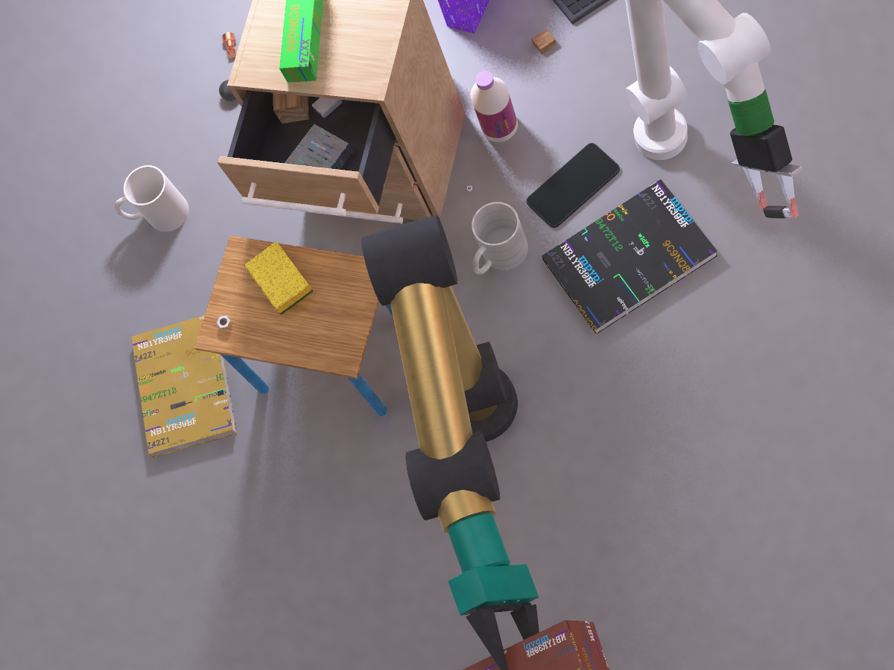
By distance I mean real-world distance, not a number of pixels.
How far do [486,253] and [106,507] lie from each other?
783mm

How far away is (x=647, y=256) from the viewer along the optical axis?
92.58 inches

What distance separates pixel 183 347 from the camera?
2459 millimetres

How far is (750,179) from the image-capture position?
209.1 centimetres

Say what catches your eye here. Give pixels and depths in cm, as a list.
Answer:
- book (181, 389): 243.1 cm
- plug (776, 211): 208.6 cm

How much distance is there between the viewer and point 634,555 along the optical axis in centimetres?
220.4

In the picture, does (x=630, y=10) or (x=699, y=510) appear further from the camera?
(x=699, y=510)

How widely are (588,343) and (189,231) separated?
0.77 meters

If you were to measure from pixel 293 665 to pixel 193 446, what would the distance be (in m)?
0.42

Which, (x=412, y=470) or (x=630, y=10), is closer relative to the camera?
(x=412, y=470)

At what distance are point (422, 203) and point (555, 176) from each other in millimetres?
240

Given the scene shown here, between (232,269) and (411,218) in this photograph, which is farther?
(411,218)

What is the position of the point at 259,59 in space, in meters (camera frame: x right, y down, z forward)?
(-0.288, -0.424, 2.159)

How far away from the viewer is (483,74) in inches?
93.16

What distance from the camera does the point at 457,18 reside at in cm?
256.5

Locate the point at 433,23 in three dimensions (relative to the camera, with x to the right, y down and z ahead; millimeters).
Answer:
(-24, -581, 2619)

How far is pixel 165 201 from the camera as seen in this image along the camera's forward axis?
2.49m

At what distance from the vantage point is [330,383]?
7.897 ft
